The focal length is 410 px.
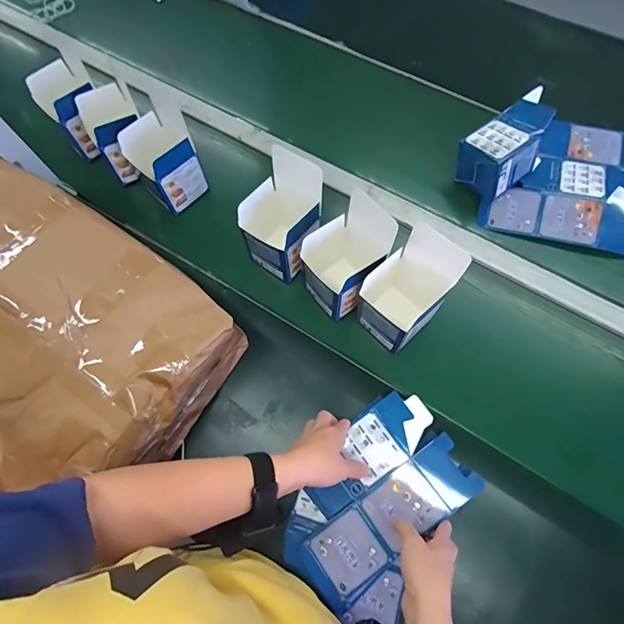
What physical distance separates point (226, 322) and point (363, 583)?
35.8 cm

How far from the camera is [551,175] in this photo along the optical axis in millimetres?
667

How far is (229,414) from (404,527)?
0.277 m

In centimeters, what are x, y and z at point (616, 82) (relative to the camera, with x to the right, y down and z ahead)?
(57.5, -43.3, 77.9)

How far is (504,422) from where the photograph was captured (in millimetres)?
619

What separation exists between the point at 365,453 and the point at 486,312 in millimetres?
297

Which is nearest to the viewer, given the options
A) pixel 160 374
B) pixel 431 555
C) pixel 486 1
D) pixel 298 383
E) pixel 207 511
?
pixel 207 511

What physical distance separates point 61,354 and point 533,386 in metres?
0.656

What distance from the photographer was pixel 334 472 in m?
0.453

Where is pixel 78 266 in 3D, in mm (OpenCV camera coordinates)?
(-318, -62, 561)

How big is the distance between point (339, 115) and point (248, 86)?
0.953 feet

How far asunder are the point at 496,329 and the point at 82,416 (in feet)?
1.926

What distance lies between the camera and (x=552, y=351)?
610 mm

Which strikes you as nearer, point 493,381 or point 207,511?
point 207,511

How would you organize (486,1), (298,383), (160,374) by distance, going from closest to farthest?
(160,374) → (298,383) → (486,1)

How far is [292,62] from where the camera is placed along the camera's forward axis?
1.102m

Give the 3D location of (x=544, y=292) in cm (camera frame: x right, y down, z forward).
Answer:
(34.8, -2.9, 61.8)

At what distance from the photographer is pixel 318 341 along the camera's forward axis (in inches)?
24.38

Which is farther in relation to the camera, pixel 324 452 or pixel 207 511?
pixel 324 452

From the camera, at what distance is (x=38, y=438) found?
0.484 m

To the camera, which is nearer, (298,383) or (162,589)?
(162,589)

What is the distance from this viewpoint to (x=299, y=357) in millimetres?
606

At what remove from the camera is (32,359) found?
20.45 inches
